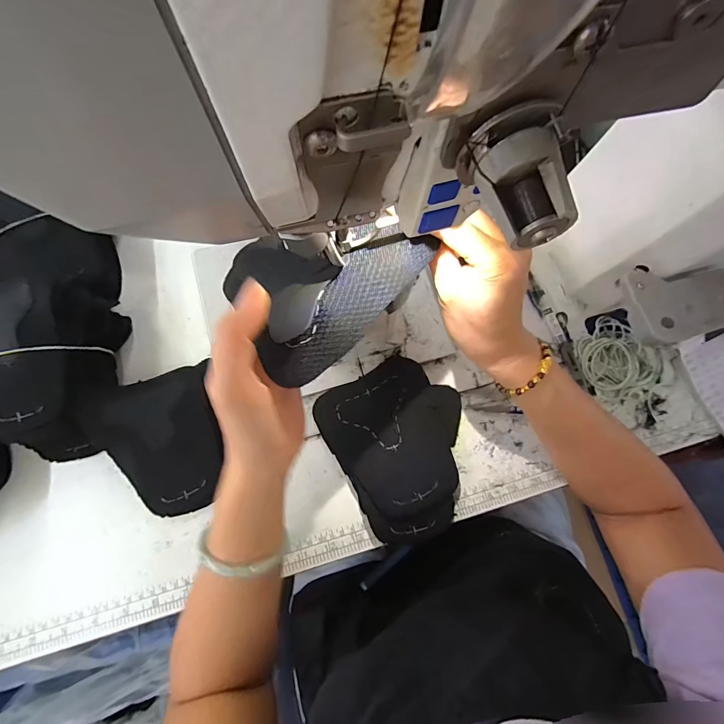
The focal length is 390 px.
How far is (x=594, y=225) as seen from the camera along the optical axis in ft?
1.200

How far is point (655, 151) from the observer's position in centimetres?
29.2

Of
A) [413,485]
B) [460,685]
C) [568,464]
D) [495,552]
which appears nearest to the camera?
[460,685]

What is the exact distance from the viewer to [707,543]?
0.293 meters

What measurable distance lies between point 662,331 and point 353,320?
0.888 ft

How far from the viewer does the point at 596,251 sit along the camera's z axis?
374 mm

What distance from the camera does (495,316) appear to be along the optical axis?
0.246 m

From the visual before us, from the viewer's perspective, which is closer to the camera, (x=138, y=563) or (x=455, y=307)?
(x=455, y=307)

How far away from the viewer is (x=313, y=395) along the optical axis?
0.396 m

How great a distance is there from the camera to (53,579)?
0.361 m

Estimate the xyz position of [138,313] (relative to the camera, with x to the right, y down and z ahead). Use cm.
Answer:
(-24.4, -5.3, 44.3)

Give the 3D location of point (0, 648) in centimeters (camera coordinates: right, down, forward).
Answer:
(-30.4, 24.2, 34.3)

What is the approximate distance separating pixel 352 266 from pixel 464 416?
0.226 metres

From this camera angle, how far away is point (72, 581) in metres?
0.360

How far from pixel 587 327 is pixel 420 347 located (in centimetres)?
18.4

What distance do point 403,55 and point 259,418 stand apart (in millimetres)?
183

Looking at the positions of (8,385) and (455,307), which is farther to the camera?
(8,385)

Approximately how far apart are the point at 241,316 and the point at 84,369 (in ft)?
0.817

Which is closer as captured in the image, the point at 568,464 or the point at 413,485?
the point at 568,464

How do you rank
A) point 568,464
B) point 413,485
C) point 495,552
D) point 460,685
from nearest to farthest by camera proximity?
point 460,685 → point 568,464 → point 413,485 → point 495,552

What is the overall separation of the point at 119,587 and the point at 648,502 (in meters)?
0.461

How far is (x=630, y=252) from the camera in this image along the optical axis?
0.343m

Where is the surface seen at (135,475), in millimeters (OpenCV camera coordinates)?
(-211, 106, 377)
